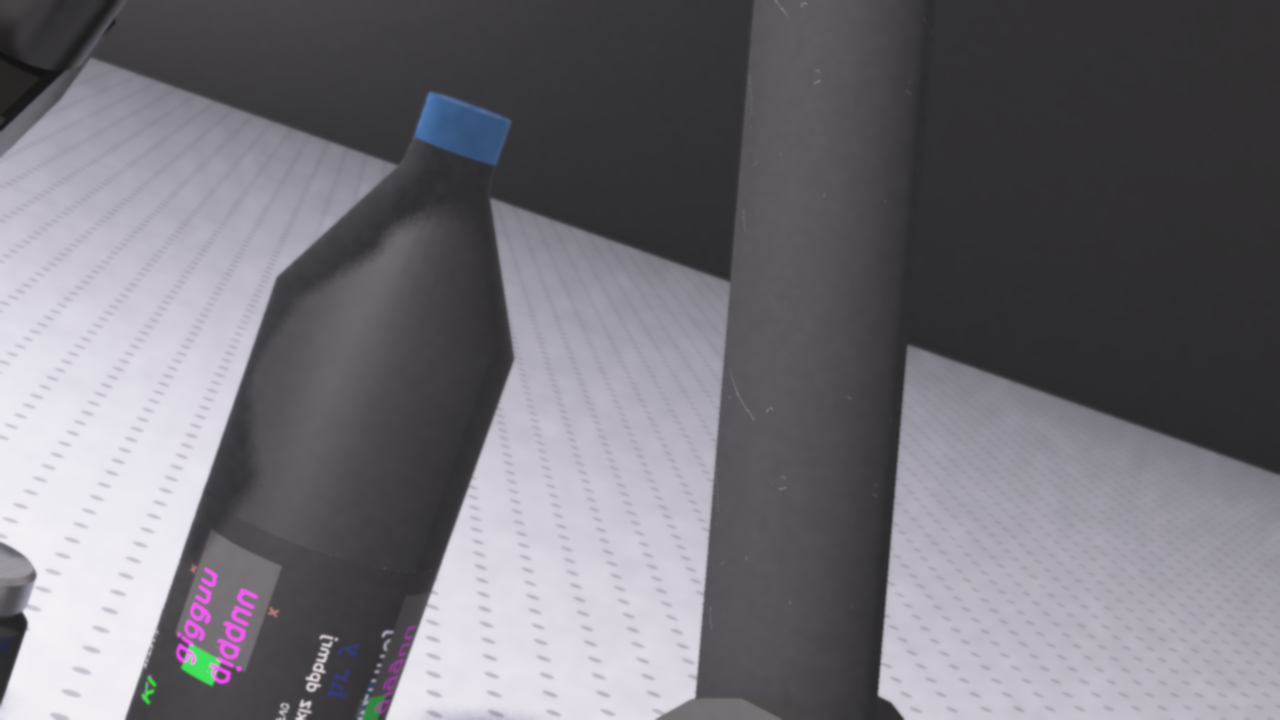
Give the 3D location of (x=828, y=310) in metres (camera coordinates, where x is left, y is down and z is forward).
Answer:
(-0.045, -0.012, 0.576)

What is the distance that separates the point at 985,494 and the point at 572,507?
39.73 inches

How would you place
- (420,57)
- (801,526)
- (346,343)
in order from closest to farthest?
(801,526) < (346,343) < (420,57)

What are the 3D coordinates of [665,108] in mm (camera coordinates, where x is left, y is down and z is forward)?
(-44, -439, 4209)

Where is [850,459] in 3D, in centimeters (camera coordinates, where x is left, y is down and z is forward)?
(-5.0, 2.4, 57.7)

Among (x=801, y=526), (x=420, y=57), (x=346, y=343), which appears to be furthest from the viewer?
(x=420, y=57)

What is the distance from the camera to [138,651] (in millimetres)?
1147

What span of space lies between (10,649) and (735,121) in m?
3.45

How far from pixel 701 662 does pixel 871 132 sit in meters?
0.14

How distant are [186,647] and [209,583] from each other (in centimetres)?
2.4

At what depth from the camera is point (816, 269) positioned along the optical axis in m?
0.58

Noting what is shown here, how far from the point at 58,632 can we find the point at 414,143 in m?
0.41

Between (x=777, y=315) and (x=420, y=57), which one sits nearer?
(x=777, y=315)

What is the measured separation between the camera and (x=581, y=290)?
10.861ft

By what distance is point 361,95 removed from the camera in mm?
4158

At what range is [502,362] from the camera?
83.2 centimetres

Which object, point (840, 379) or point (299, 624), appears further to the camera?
point (299, 624)

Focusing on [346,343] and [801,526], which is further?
[346,343]

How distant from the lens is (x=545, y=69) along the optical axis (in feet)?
13.71

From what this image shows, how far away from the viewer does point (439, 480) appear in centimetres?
82.6

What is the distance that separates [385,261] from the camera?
2.664 ft

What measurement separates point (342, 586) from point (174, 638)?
0.214ft

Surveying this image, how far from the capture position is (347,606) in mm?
820
